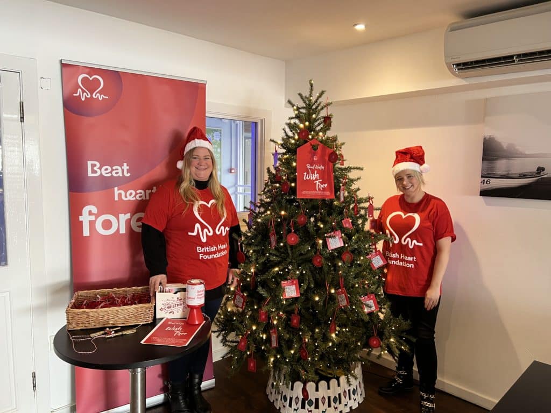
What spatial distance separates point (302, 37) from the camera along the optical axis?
112 inches

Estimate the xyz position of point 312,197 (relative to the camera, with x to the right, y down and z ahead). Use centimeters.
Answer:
(21, -5, 232)

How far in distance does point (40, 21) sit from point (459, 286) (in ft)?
10.1

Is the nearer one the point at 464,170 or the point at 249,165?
the point at 464,170

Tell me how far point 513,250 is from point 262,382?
1.91 metres

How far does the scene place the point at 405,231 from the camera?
2500mm

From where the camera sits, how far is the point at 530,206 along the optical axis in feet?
7.99

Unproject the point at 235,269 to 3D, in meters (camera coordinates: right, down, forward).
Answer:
(-0.27, 0.42, 2.66)

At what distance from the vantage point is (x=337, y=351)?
2.38 metres

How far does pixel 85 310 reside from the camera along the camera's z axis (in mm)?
1740

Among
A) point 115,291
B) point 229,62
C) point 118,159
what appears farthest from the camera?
point 229,62

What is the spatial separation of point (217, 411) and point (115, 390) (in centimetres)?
66

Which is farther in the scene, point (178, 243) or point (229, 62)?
point (229, 62)

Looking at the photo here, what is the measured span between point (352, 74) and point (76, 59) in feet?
6.30

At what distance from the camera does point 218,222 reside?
8.06 ft

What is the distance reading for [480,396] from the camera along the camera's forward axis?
8.75 feet

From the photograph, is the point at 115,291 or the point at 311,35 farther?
the point at 311,35

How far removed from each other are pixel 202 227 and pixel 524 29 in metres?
2.05

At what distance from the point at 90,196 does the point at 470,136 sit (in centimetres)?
246

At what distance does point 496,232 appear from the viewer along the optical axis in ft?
8.46

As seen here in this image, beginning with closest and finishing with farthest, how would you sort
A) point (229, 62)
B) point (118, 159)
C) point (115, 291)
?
point (115, 291) < point (118, 159) < point (229, 62)

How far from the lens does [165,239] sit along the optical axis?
2408 mm

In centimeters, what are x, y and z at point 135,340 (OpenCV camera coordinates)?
(-58, 56, 168)
